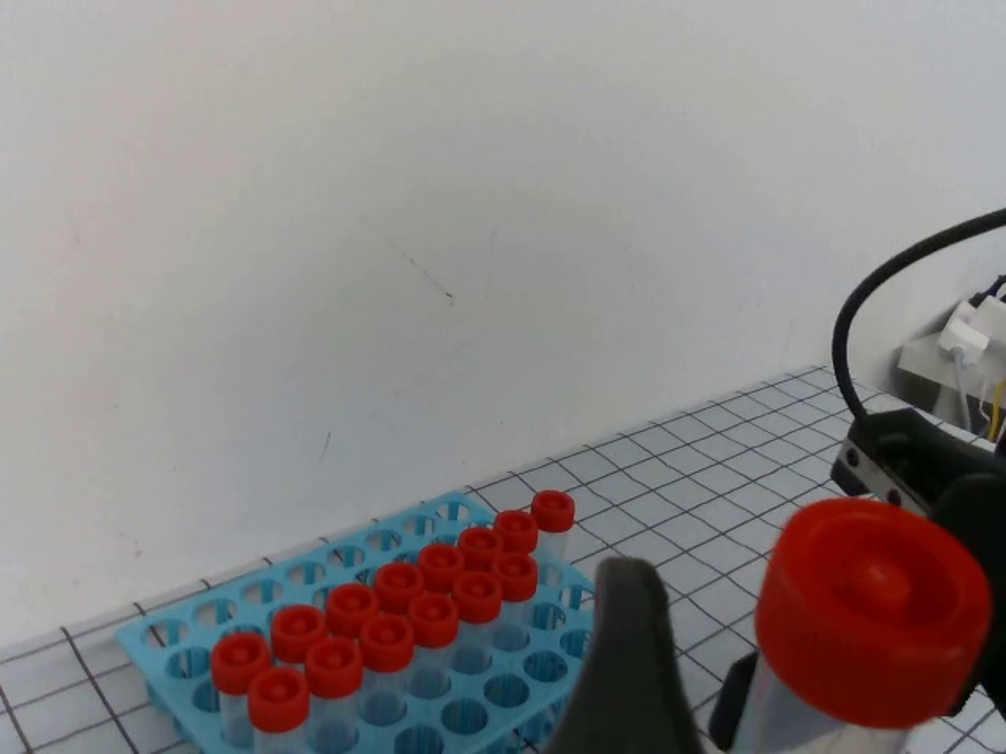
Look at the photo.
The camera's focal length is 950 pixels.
How wide does the hand have to open to take the red cap at (239, 658)? (in cm) Number only.
3.1
